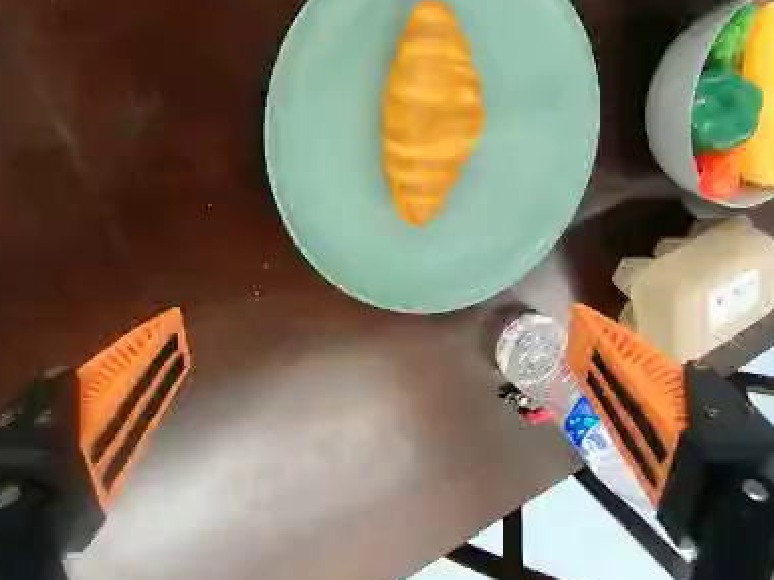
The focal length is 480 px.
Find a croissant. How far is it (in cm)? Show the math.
Pixel: (431, 112)
Edges: (433, 1), (433, 217)
Span in the image = 217 - 1 = 216 px
True span ≈ 13.9 cm
Distance = focal length * true span / span in the image = 480 * 13.9 / 216 = 30.9 cm
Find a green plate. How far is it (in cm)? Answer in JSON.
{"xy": [512, 203], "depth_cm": 38.7}
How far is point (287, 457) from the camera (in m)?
0.37
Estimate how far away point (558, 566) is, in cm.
152.0
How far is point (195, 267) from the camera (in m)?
0.31
